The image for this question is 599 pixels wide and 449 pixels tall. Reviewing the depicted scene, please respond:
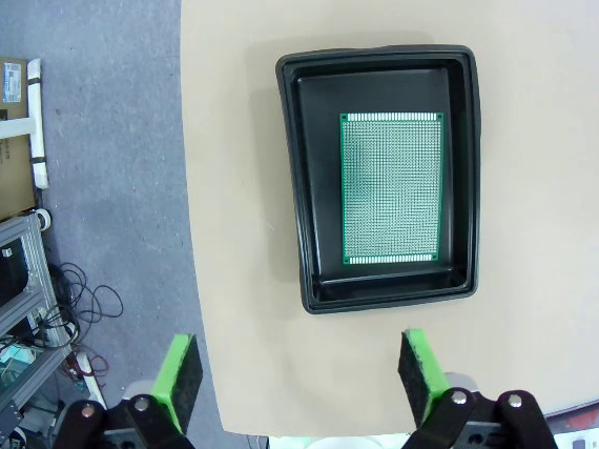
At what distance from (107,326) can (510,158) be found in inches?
60.63

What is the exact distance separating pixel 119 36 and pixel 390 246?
3.891 feet

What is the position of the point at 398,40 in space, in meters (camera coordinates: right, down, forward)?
(0.074, -0.137, 0.252)

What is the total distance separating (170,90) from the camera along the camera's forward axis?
1090 mm

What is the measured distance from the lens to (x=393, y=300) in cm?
28.3

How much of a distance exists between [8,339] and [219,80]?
62.10 inches

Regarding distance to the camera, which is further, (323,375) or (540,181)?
(323,375)

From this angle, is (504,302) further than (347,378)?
No

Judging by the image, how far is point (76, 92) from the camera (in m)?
1.104

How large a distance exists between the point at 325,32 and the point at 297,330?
0.814ft

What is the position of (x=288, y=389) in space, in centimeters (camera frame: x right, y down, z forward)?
(-1.1, 16.3, 35.0)

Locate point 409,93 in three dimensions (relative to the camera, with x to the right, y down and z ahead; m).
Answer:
(0.081, -0.097, 0.261)

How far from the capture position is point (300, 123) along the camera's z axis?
0.851 feet

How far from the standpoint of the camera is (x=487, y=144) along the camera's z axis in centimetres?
27.1

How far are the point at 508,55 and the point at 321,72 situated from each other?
0.154 metres

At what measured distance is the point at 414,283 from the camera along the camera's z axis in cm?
29.3

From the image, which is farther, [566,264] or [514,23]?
[566,264]

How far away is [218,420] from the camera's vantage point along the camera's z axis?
1.486 metres

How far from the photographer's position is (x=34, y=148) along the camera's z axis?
1.156 metres

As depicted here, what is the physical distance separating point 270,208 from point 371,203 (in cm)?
7.9

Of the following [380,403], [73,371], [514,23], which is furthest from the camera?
[73,371]

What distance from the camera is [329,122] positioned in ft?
0.889

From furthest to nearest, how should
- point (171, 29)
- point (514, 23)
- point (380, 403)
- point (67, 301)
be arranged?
1. point (67, 301)
2. point (171, 29)
3. point (380, 403)
4. point (514, 23)
